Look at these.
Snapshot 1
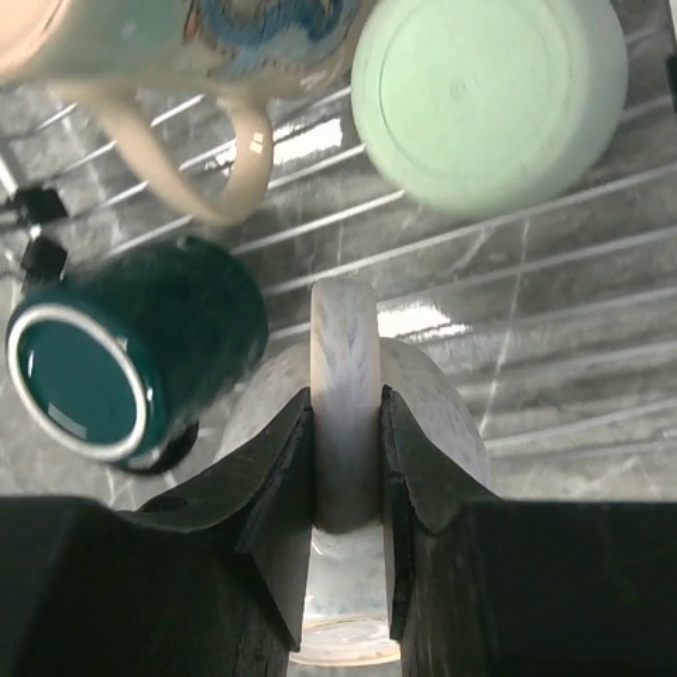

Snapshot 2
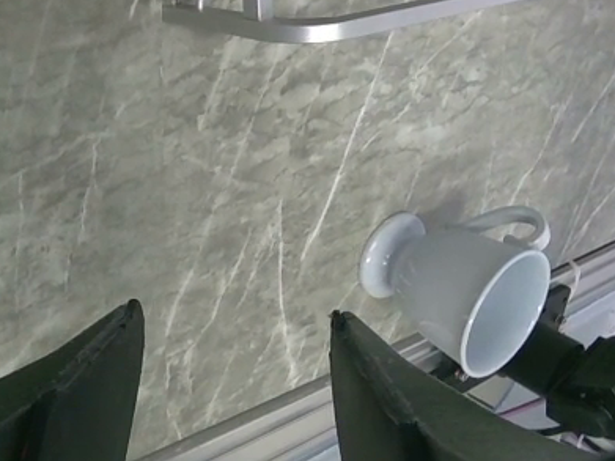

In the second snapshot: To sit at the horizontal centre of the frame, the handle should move left.
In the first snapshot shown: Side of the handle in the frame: left.
